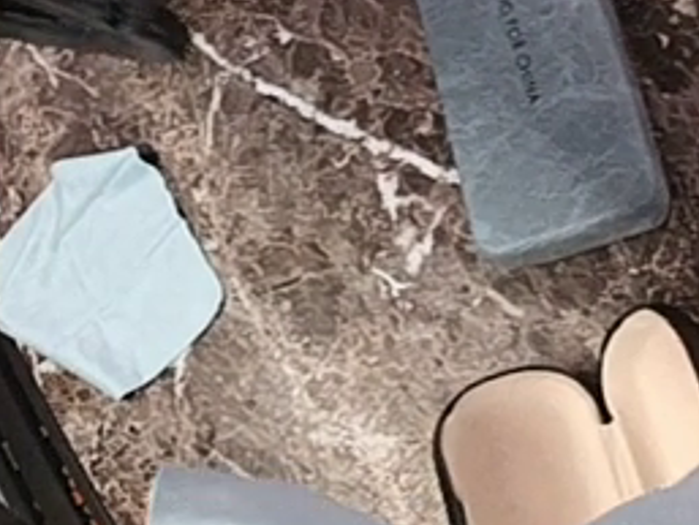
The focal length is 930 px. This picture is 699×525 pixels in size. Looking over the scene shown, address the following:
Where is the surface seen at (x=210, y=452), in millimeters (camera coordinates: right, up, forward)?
(-59, -82, 395)

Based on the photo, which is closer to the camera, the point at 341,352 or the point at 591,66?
the point at 591,66

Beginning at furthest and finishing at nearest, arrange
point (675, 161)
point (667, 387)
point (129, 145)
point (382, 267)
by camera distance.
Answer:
point (129, 145) → point (382, 267) → point (675, 161) → point (667, 387)

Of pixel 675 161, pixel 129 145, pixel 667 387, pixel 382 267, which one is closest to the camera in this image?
pixel 667 387

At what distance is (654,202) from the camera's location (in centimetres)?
28.1

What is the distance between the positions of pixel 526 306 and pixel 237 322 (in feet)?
0.430

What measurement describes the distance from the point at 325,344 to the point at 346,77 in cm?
11.2

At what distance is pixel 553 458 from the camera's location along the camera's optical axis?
0.296 metres

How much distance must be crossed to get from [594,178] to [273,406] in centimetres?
16.8

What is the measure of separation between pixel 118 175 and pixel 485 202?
21.3cm

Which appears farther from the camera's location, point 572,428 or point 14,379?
point 14,379

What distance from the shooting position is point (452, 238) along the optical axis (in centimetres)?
35.1

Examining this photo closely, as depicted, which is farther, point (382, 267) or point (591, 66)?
point (382, 267)

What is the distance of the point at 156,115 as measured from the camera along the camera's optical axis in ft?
1.467

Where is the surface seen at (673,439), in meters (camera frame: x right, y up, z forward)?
(0.103, -0.057, 0.282)

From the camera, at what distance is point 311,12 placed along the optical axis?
40.6 cm

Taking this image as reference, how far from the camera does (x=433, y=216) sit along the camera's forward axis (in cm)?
35.7

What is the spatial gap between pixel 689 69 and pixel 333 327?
170 millimetres

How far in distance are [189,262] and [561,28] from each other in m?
0.201

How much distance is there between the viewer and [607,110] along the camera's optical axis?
0.949 feet

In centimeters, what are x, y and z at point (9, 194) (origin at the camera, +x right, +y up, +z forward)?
(-19.2, 3.7, 50.2)

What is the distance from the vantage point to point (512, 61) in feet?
1.017

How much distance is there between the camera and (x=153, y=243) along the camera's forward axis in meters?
0.431
